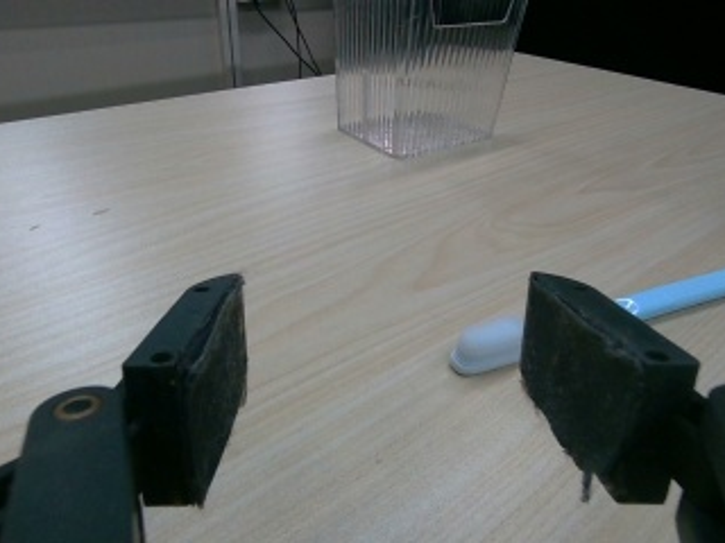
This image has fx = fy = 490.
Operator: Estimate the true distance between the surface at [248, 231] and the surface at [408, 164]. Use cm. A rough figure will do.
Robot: Just about 14 cm.
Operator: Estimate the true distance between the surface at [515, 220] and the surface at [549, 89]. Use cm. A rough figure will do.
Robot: Just about 32 cm.
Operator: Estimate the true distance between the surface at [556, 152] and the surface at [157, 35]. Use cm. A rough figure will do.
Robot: Just about 138 cm.
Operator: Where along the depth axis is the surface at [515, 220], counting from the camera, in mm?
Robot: 279 mm, roughly.
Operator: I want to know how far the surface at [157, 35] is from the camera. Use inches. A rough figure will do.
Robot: It's about 55 in away.
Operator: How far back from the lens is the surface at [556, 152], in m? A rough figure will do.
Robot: About 0.37 m.
